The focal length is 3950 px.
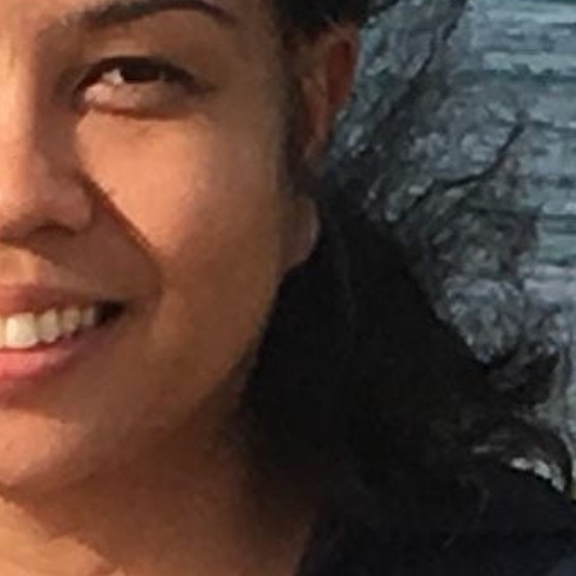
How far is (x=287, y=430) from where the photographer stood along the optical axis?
2.98 m

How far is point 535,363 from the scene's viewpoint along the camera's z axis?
3.17m

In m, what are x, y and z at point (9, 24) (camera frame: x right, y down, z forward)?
(-0.19, -0.18, 2.63)

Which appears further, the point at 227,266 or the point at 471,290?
the point at 471,290

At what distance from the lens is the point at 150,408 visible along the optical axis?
8.92ft

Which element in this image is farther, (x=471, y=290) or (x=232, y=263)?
(x=471, y=290)

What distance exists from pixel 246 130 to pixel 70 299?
168 millimetres

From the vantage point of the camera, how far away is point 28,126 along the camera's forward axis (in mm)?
2628

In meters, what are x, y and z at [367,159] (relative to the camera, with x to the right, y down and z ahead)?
(0.06, -0.10, 3.13)

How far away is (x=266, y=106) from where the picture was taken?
2720mm

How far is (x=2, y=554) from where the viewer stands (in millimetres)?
2888

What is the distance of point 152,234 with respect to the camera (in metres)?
2.64

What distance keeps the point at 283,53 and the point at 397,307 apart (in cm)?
38

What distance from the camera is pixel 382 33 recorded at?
321 cm

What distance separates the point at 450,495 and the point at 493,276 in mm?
333

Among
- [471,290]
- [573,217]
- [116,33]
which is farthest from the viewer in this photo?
[573,217]

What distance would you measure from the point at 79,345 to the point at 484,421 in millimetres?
500

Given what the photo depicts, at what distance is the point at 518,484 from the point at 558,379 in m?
0.29

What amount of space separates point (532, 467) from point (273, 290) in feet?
1.26

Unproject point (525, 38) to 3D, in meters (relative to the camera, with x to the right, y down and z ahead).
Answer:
(1.11, -1.17, 18.49)

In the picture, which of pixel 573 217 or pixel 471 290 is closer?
pixel 471 290

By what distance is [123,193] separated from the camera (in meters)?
2.64

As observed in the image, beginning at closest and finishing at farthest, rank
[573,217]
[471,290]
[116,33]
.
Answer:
[116,33] < [471,290] < [573,217]
